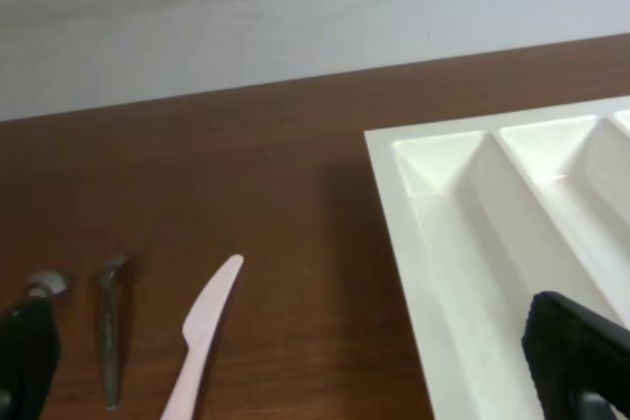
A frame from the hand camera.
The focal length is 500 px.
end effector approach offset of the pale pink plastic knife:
17 centimetres
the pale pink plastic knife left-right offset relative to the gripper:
left 6 centimetres
